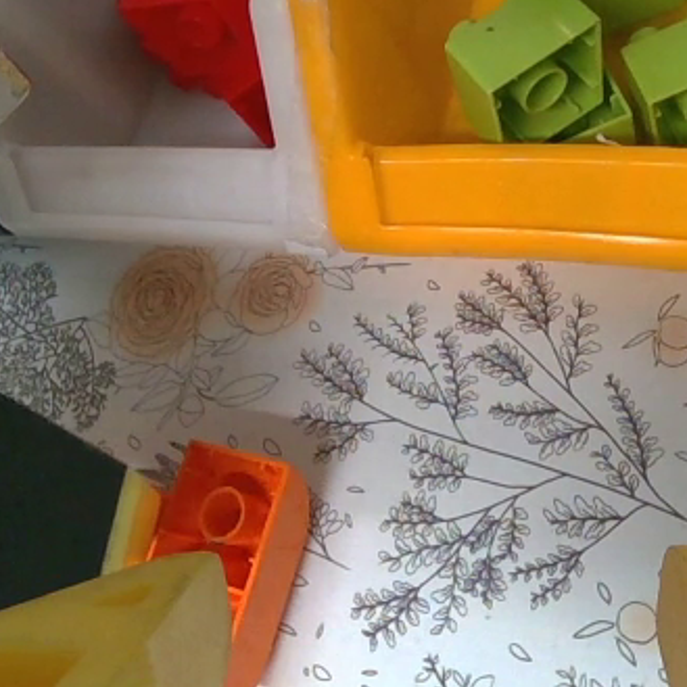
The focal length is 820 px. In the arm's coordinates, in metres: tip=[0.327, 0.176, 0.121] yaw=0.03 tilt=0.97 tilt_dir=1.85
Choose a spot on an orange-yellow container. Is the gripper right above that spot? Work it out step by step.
Orange-yellow container: at (575, 195)
Going straight down, the gripper lands at: (600, 643)
Gap right in the image ≈ 0.011 m (measured parallel to the ground, though from here the point appears left of the landing spot)
Gap up in the image ≈ 0.090 m
Image right, in the arm's axes = (cos(yaw), sin(yaw)) = (cos(0.03), sin(0.03)) = (1.000, 0.030)
Image up, in the arm's axes = (-sin(yaw), cos(yaw)) = (-0.030, 1.000)
Move = gap right × image right + gap up × image up = 0.011 × (1.000, 0.030) + 0.090 × (-0.030, 1.000) = (0.008, 0.090) m
Target = tip + move = (0.327, 0.176) + (0.008, 0.090) = (0.335, 0.266) m
Length of the move = √(0.008² + 0.090²) = 0.090 m
Lined up (within 0.02 m)? 0.090 ≥ 0.02, so no
